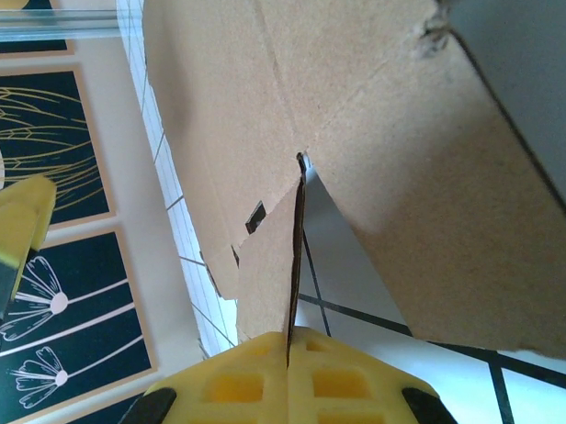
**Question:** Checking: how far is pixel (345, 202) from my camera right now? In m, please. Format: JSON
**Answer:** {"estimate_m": 0.142}

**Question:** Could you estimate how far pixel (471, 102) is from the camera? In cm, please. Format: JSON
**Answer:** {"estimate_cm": 8.5}

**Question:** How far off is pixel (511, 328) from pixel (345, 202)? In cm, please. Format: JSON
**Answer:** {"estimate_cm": 7.0}

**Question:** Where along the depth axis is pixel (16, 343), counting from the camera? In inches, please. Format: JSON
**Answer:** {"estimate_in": 26.5}

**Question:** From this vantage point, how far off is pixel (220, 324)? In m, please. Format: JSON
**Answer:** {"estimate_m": 0.497}

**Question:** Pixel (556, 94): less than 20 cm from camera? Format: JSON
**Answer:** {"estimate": true}

